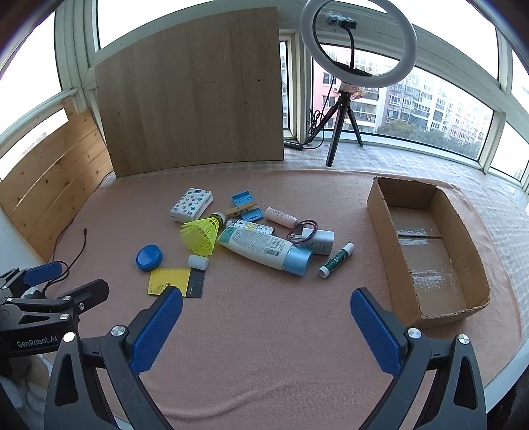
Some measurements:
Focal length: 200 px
Pulling the yellow card at (177,277) to centre it in the picture: is the trailing edge its right or left side?
(a) right (b) left
(b)
If I add a logo on one half, which half makes it overlap the yellow card at (177,277), left or right?
(a) right (b) left
(b)
